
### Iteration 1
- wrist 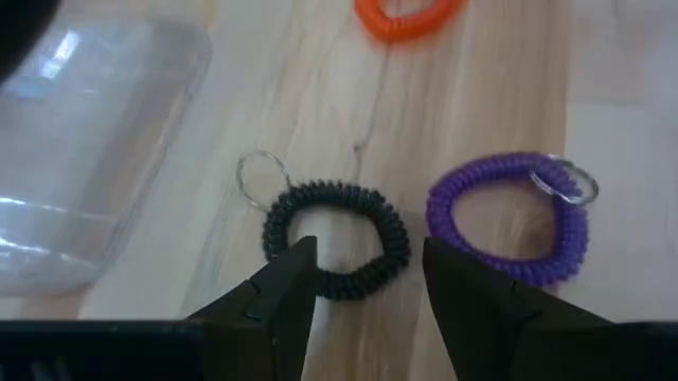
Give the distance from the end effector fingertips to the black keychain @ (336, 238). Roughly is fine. 32 millimeters

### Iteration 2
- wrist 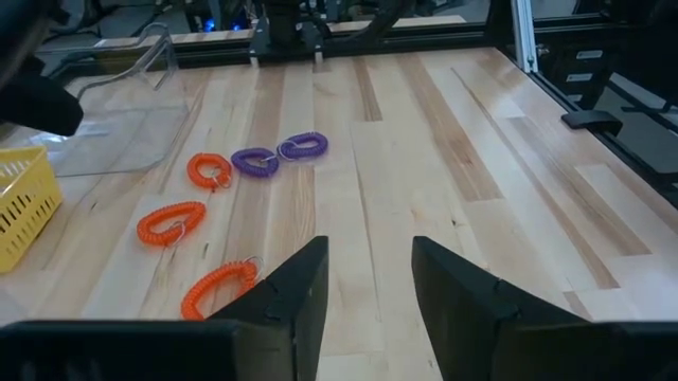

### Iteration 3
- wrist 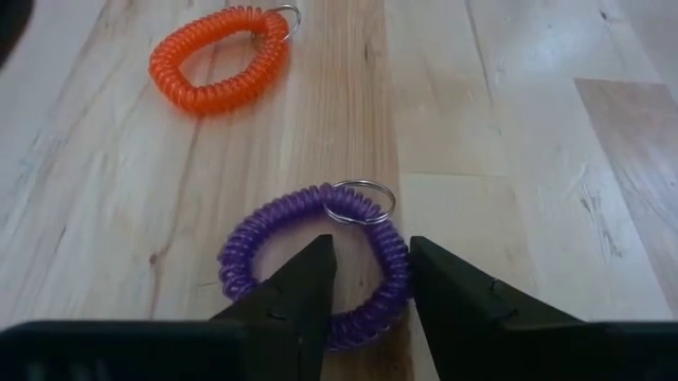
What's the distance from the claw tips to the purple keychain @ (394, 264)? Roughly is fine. 18 millimeters
